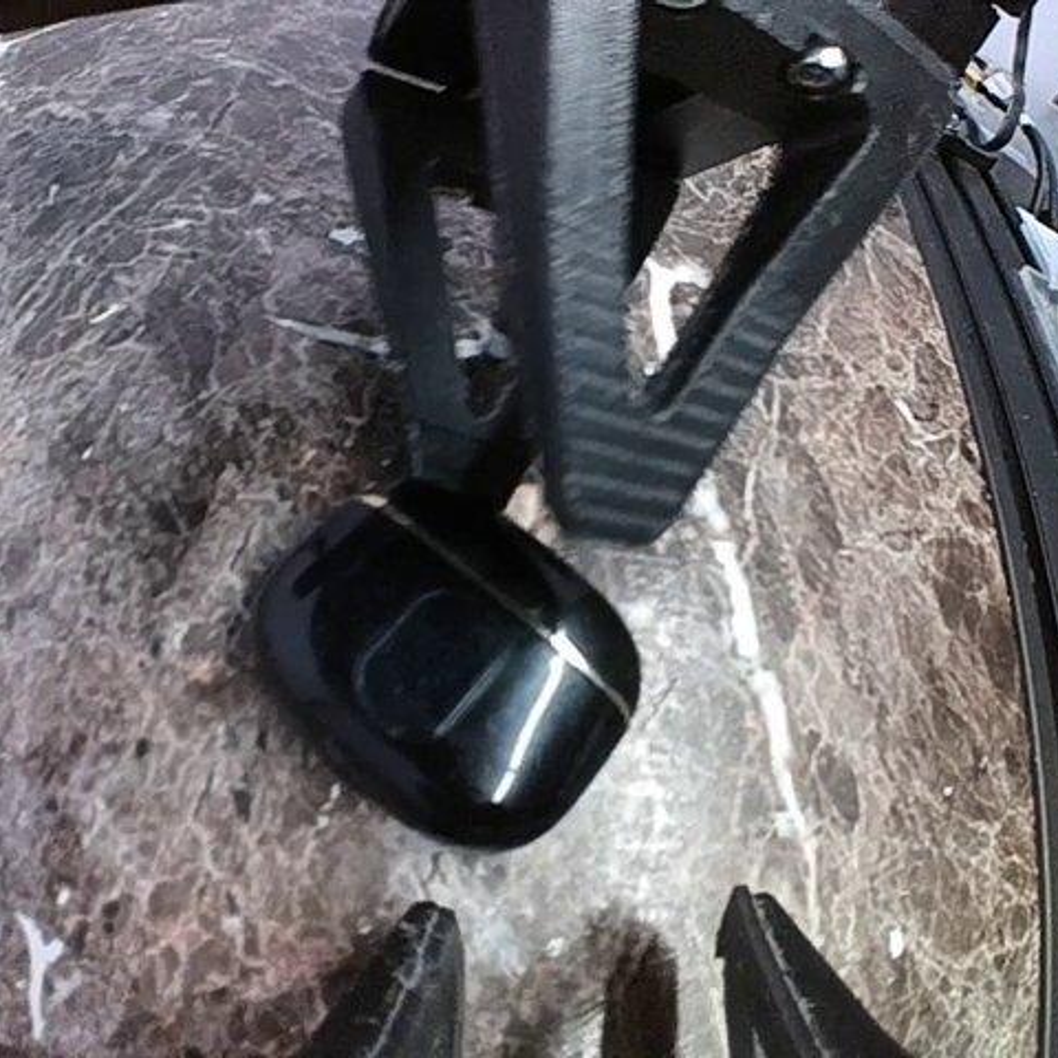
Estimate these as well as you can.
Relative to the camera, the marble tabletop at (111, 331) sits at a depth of thirteen centimetres.
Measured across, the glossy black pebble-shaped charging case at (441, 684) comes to five centimetres.
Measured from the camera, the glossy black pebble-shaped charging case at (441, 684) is nine centimetres away.
